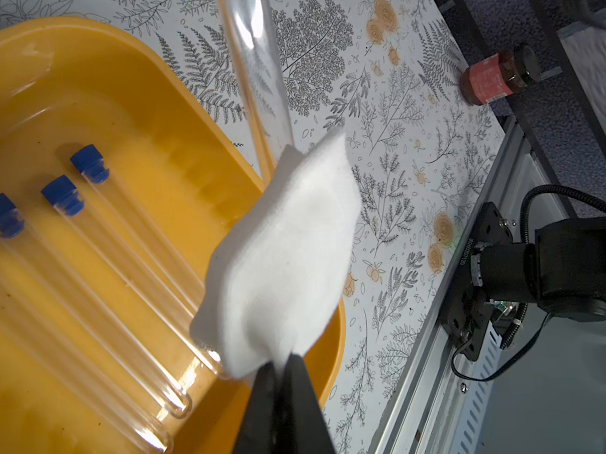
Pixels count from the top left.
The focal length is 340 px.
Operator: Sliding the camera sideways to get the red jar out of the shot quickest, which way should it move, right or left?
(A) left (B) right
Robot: (A)
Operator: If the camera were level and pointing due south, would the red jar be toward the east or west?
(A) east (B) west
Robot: (B)
